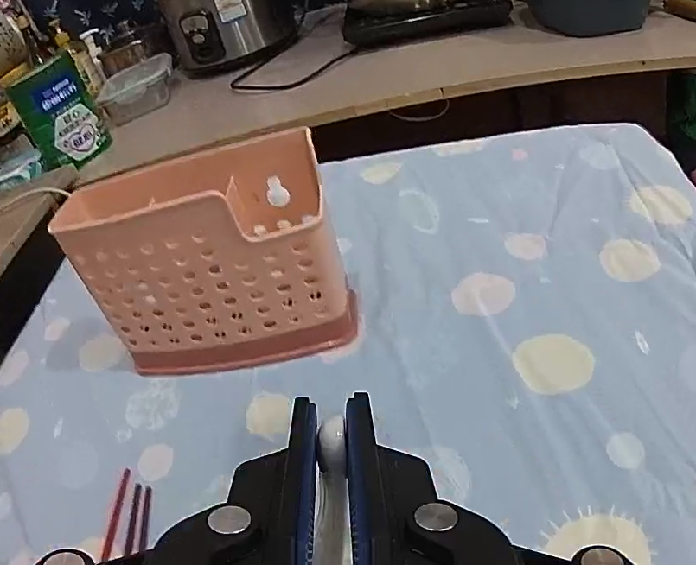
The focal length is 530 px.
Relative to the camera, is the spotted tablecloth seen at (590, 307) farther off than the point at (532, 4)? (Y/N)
N.
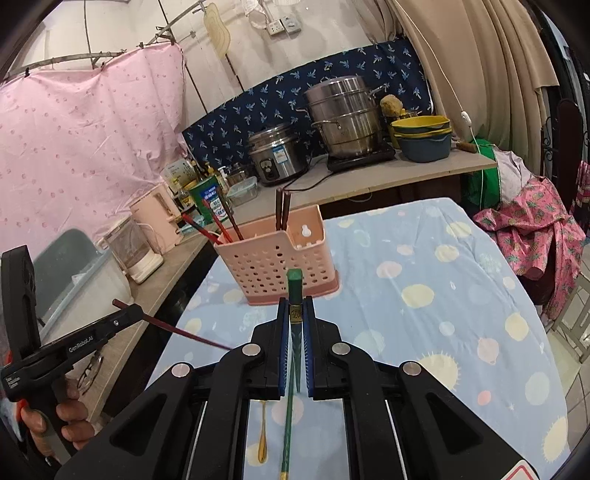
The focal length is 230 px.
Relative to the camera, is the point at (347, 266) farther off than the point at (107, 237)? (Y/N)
N.
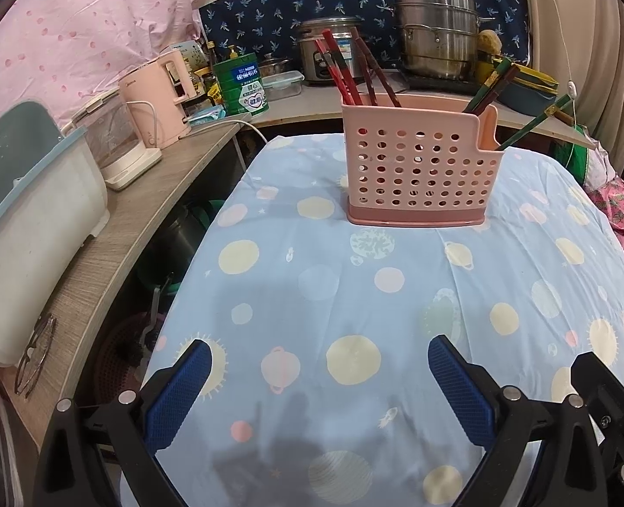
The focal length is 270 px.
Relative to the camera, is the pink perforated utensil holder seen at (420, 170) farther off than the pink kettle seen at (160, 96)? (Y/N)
N.
